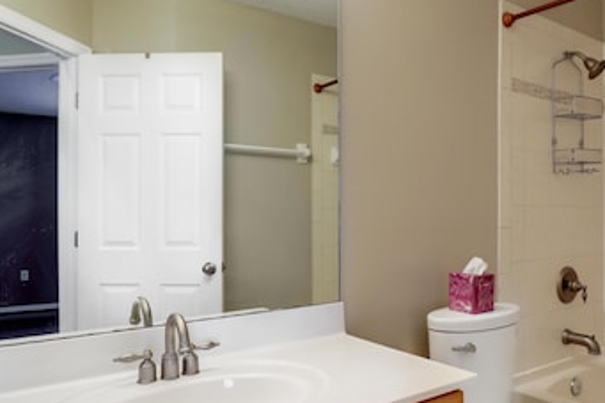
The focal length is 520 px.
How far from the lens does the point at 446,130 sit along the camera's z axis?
6.07ft

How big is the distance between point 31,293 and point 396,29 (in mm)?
1311

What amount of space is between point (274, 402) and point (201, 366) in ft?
0.73

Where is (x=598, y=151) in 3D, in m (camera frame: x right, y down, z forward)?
(1.50, -0.25, 2.46)

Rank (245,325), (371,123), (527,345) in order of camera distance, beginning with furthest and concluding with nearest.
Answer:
(527,345) > (371,123) > (245,325)

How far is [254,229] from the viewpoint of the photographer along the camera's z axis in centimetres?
149

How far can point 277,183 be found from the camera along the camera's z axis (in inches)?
60.0

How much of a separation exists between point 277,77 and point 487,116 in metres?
0.92

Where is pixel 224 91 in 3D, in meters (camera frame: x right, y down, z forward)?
(-0.20, -0.30, 1.44)

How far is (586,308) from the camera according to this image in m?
2.36

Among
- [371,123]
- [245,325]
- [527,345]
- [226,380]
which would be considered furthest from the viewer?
[527,345]

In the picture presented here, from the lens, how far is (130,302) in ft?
4.25

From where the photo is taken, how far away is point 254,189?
149 centimetres

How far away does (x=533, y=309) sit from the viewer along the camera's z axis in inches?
82.6

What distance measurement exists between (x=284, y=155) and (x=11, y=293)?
74 centimetres

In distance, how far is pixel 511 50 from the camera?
2.06 metres

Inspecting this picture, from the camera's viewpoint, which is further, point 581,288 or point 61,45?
point 581,288

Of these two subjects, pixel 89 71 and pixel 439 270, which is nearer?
pixel 89 71

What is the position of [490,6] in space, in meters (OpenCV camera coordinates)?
(0.76, -0.78, 2.00)

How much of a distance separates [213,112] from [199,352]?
0.62m

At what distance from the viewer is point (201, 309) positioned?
137 centimetres

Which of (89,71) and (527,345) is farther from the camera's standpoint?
(527,345)

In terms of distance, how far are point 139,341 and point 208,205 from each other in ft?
1.23
